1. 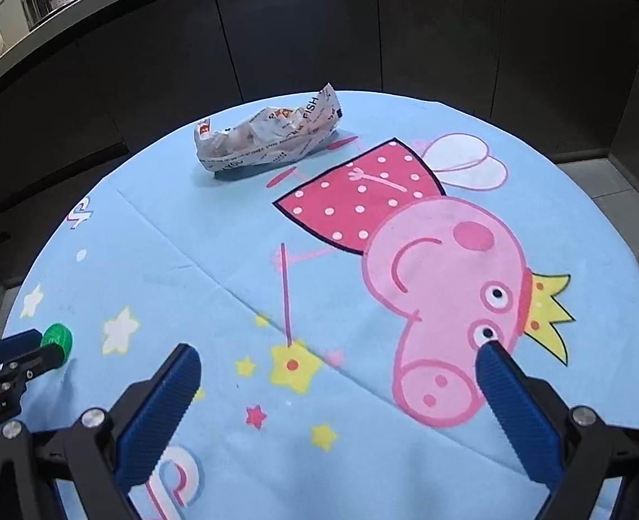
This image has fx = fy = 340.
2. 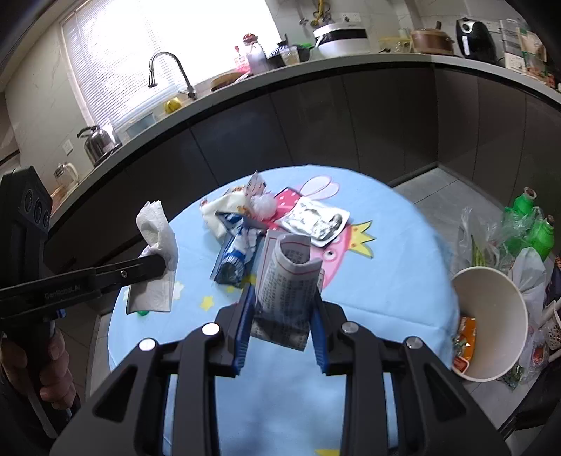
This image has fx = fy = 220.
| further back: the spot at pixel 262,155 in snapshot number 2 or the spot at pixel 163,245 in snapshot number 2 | The spot at pixel 262,155 in snapshot number 2. |
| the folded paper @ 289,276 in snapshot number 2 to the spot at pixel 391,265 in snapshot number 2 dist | 7.1 inches. |
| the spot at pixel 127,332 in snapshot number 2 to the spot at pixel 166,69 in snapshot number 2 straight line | 54.7 inches. |
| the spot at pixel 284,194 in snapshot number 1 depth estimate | 10.6 inches. |
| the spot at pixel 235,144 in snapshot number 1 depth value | 10.7 inches. |
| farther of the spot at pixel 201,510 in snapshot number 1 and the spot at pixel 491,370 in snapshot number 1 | The spot at pixel 201,510 in snapshot number 1. |
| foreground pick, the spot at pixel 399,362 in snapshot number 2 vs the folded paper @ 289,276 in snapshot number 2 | The spot at pixel 399,362 in snapshot number 2. |
